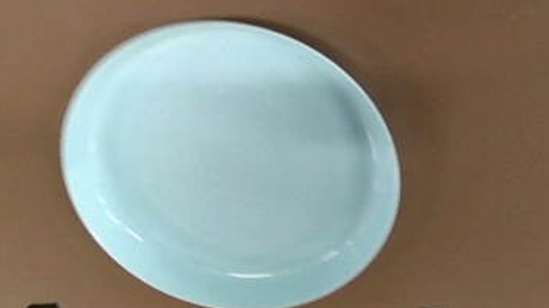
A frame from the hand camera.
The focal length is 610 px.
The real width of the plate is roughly 0.190 m.
